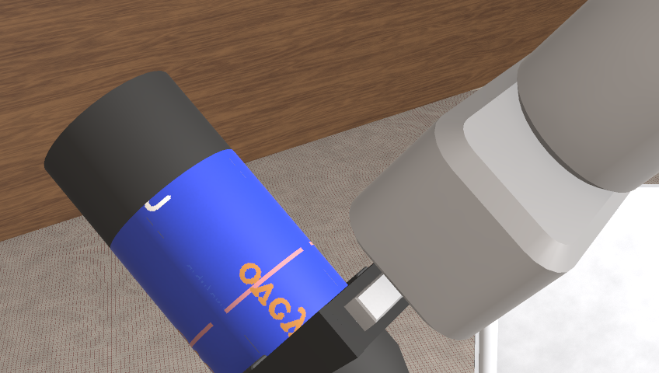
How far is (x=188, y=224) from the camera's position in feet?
1.04

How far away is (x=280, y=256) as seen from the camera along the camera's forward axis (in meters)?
0.32

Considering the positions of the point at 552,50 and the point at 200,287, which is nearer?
the point at 552,50

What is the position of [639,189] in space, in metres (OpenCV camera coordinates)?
(0.428, 0.004, 1.246)

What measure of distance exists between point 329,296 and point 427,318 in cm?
9.3

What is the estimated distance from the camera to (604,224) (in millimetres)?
237

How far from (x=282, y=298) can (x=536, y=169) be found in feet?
0.40

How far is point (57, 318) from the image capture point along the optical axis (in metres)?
2.65

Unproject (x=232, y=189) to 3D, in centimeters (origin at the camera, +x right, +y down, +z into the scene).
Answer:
(-3.5, 0.1, 32.6)

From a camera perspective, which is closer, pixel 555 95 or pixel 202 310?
pixel 555 95

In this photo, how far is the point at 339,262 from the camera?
287.8cm

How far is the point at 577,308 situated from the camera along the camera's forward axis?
1.33 meters

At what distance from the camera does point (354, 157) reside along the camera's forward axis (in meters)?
3.70

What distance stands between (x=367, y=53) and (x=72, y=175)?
367.9 cm

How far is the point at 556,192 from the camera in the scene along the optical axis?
0.735 ft

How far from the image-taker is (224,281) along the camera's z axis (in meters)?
0.32

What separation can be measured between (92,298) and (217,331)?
99.89 inches

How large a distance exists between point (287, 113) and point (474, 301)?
356.5 centimetres

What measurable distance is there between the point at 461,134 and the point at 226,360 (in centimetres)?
14.5

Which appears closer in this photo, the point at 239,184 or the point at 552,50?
the point at 552,50

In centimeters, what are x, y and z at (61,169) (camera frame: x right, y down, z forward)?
(-9.8, -0.6, 33.0)
